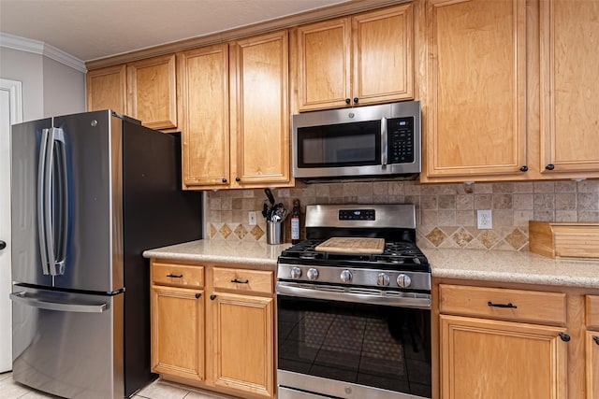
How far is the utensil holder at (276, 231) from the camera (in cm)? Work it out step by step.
Opposite edges: (275, 221), (275, 244)
Actual size ~ 16.9 cm
Size in the image = 244 - 221 = 23 px
Focal length ~ 290 px
Distance = focal length * actual size / size in the image = 290 * 16.9 / 23 = 213.1 cm
